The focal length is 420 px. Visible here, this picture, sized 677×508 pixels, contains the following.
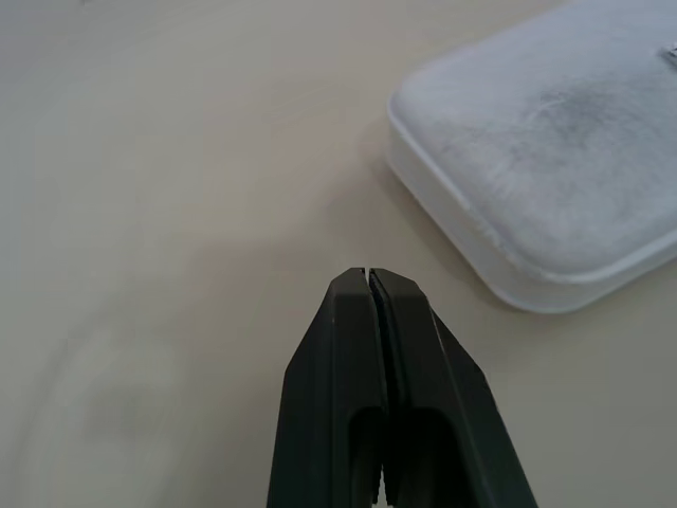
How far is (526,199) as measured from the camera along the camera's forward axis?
0.104 metres

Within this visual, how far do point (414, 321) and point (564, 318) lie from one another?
64 millimetres

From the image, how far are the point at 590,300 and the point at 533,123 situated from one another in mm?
51

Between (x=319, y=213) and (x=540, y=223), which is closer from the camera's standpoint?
(x=540, y=223)

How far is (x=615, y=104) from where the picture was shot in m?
0.113

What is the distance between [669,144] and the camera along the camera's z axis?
10.5cm

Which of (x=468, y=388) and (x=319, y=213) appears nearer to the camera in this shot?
(x=468, y=388)

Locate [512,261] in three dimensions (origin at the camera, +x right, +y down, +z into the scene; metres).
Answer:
(0.044, 0.002, 0.106)

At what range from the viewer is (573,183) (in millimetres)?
104

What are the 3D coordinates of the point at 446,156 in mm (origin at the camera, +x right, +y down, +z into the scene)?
(30, -28, 116)

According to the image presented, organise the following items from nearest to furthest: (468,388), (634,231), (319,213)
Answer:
(468,388) → (634,231) → (319,213)

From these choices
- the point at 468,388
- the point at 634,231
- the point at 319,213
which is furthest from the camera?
the point at 319,213

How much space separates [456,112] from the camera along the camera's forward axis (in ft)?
0.398

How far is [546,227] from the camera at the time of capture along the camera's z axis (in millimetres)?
100

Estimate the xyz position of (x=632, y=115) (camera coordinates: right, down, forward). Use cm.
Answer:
(7.9, -3.8, 11.1)

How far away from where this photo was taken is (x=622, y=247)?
0.097 m

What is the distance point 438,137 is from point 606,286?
0.198 ft

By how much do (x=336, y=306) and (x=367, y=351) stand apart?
12mm

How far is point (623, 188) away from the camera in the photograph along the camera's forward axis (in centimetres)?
10.1

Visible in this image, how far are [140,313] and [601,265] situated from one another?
0.442ft

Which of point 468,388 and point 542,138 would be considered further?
point 542,138

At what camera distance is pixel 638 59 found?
0.394 ft
